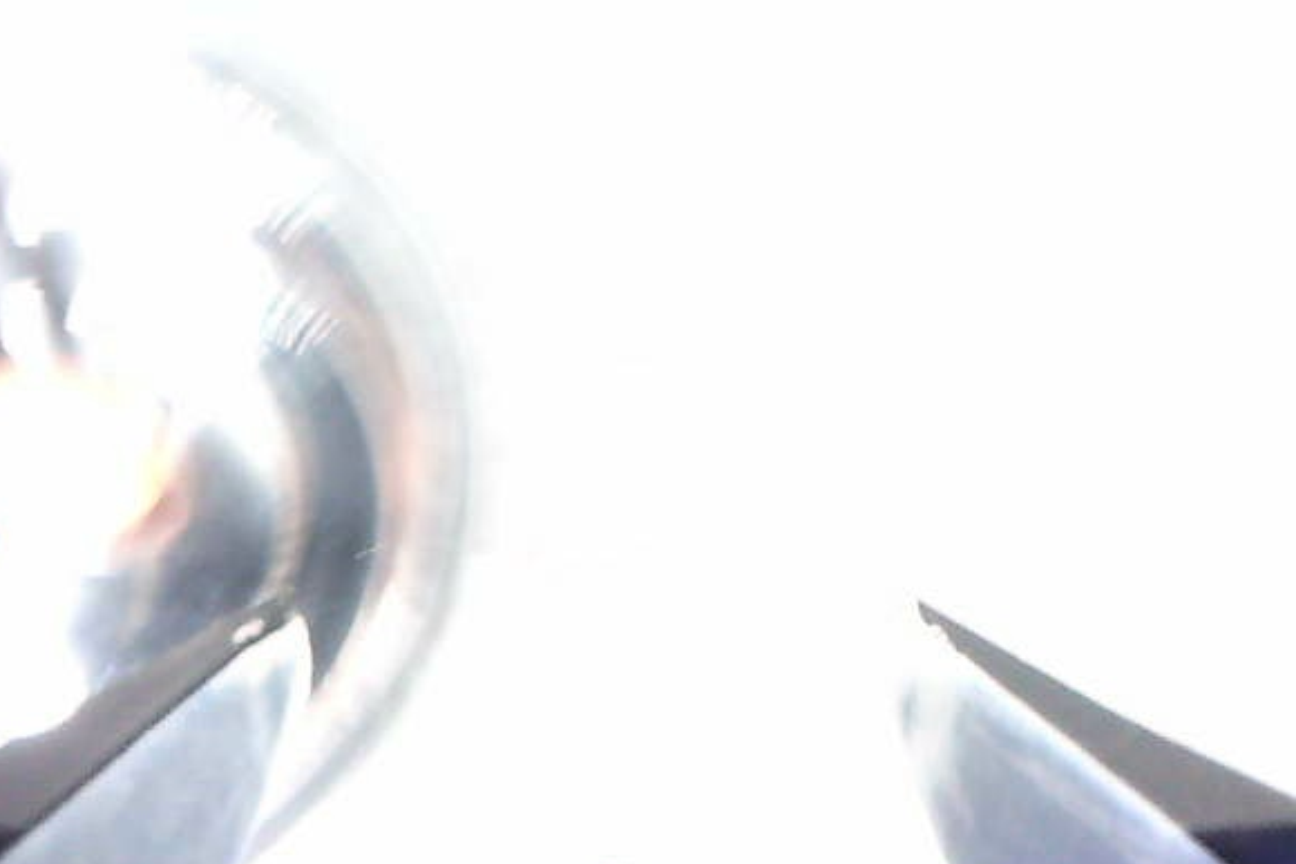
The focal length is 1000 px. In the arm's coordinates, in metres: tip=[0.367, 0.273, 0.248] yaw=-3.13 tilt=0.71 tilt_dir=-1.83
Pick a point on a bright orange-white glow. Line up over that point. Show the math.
Bright orange-white glow: at (34, 452)
Going straight down, the gripper lands at: (442, 690)
Error right in the picture ≈ -0.135 m
Error up in the picture ≈ 0.073 m
Picture right, in the arm's axes = (cos(yaw), sin(yaw)) = (cos(-3.13), sin(-3.13)) = (-1.000, -0.012)
Picture up, in the arm's axes = (-sin(yaw), cos(yaw)) = (0.012, -1.000)
Move = error right × picture right + error up × picture up = -0.135 × (-1.000, -0.012) + 0.073 × (0.012, -1.000) = (0.136, -0.071) m
Goal = tip + move = (0.367, 0.273) + (0.136, -0.071) = (0.503, 0.202) m
Length of the move = √(0.136² + (-0.071)²) = 0.153 m
Lined up to begin with (within 0.02 m)? 0.153 ≥ 0.02, so no
